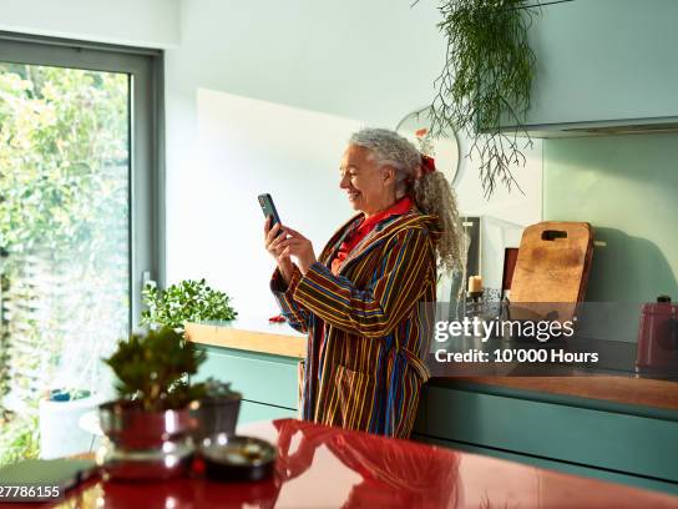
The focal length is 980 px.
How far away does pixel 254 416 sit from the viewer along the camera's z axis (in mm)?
3606

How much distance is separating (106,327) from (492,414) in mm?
2608

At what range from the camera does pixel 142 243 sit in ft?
16.7

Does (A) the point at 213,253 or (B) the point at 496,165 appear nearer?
(B) the point at 496,165

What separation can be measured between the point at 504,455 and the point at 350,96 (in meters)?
1.80

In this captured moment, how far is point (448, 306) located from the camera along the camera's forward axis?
11.4ft

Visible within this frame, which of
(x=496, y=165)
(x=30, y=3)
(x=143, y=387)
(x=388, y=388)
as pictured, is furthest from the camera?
(x=30, y=3)

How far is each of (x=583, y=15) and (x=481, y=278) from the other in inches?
42.3

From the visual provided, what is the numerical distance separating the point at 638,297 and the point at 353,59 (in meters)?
1.58

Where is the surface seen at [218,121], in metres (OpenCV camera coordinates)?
(-0.58, -0.64, 4.76)

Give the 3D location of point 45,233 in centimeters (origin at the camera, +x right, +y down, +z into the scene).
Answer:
(-141, -10, 475)

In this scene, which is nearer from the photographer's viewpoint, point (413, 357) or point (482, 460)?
point (482, 460)

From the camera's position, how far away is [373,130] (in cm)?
303

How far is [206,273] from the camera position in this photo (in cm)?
484

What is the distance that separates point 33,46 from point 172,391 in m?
3.67

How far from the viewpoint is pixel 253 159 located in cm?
460

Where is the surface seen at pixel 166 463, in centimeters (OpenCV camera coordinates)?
(-23, 28, 131)

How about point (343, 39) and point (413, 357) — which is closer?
point (413, 357)

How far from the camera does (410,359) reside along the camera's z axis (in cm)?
291

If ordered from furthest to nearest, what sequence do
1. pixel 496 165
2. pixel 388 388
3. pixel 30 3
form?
pixel 30 3
pixel 496 165
pixel 388 388

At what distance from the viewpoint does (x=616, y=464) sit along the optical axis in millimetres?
2672

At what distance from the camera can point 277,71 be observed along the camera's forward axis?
4.46m

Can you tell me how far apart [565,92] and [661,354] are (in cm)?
84
